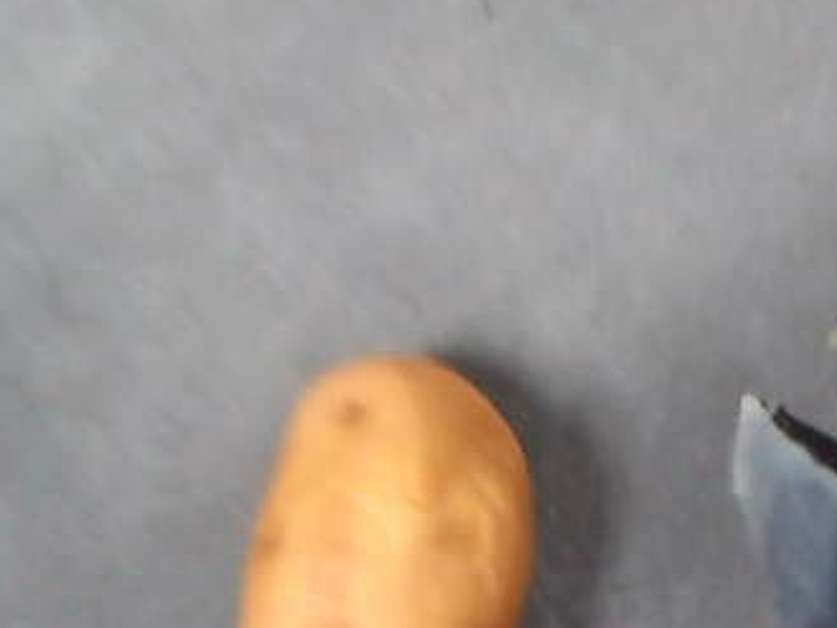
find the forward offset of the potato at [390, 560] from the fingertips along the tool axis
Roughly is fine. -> Something like 7 centimetres.
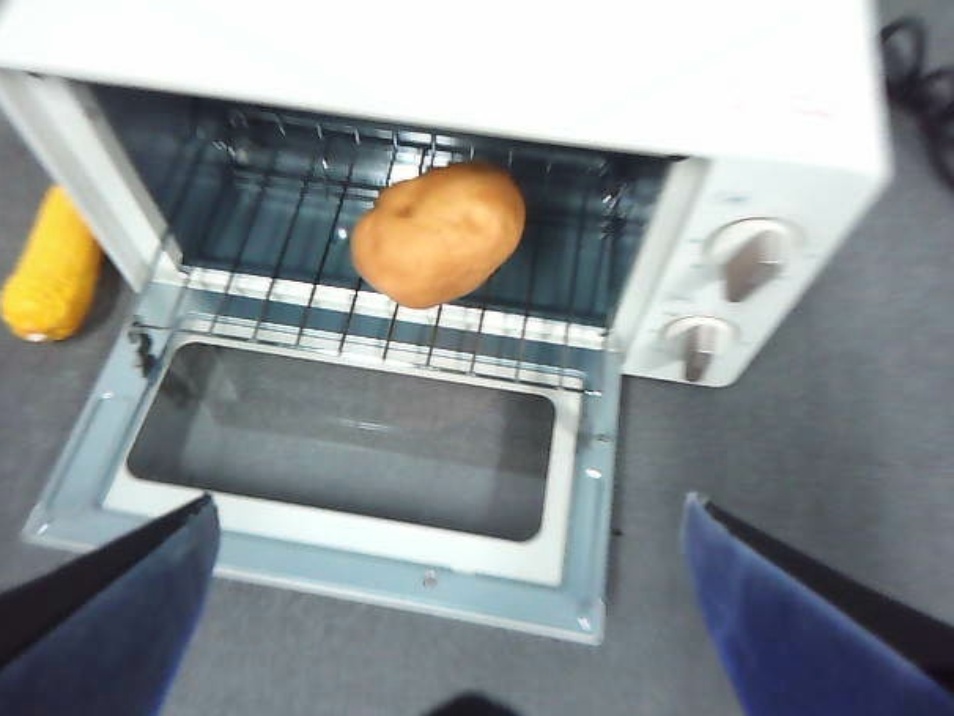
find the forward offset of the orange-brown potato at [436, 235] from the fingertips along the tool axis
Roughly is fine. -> Something like 22 centimetres.
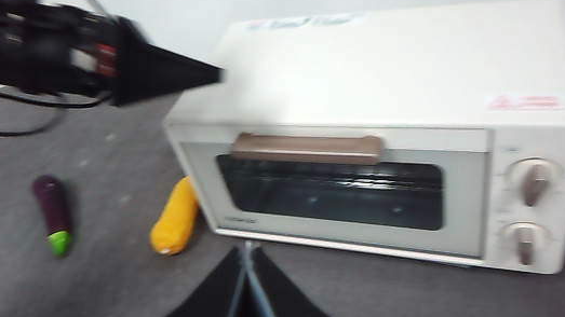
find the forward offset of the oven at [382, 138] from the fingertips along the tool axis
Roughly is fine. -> Something like 27 centimetres.
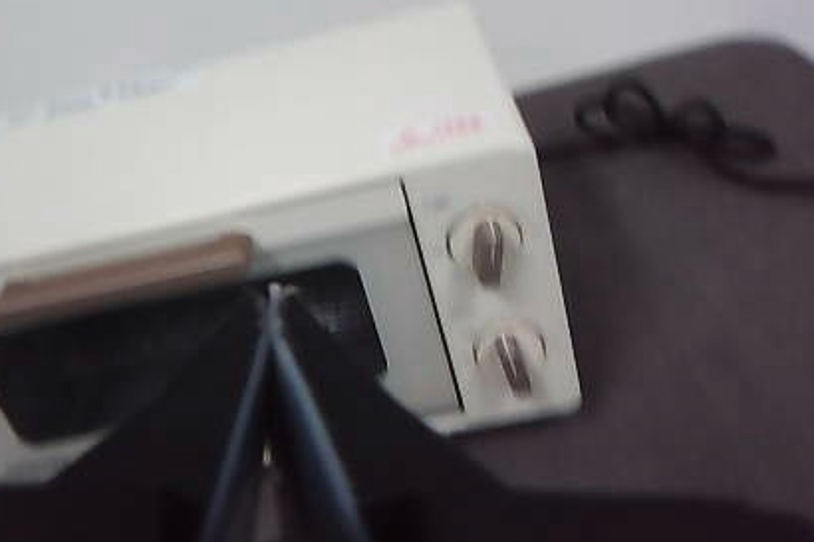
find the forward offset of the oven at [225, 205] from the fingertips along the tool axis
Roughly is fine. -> Something like 29 centimetres.
